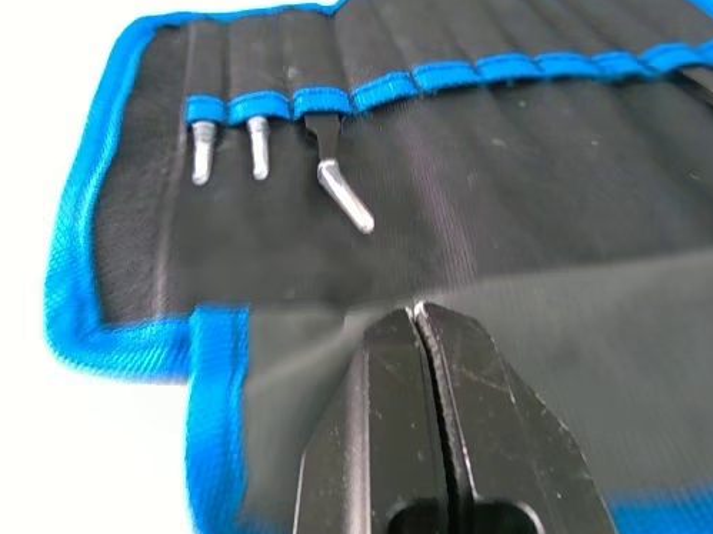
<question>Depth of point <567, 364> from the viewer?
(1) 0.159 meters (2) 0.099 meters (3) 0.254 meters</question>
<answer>2</answer>
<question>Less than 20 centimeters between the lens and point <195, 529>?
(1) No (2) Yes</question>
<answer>2</answer>
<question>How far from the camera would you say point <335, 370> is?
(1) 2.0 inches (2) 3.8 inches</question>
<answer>2</answer>
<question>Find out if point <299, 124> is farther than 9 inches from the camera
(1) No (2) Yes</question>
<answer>1</answer>
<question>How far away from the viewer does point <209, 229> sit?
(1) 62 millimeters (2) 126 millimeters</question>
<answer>2</answer>
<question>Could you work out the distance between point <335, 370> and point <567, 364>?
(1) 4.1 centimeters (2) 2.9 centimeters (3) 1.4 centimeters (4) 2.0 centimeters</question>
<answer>1</answer>
